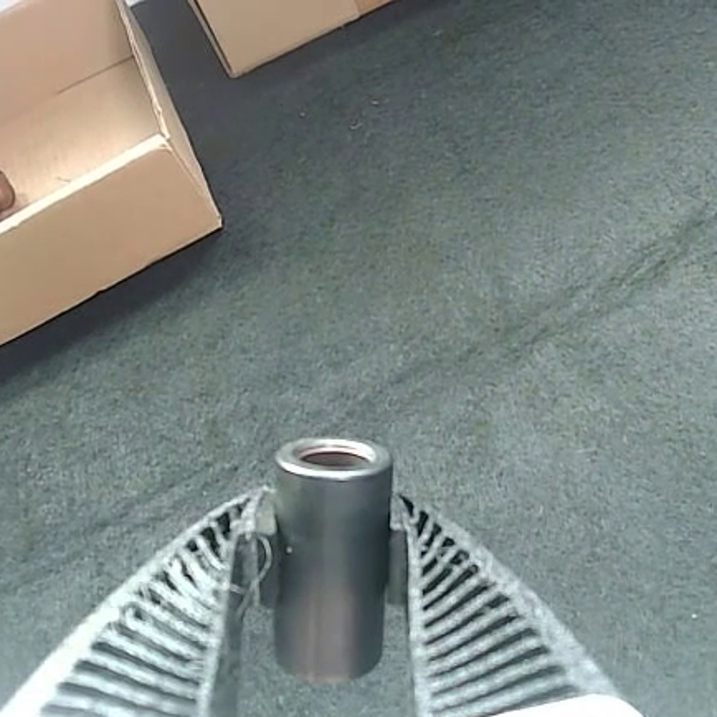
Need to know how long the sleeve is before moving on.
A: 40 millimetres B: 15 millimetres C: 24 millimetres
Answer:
A: 40 millimetres
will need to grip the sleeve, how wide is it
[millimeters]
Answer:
19 millimetres
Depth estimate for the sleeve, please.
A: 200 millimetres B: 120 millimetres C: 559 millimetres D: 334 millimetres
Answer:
B: 120 millimetres
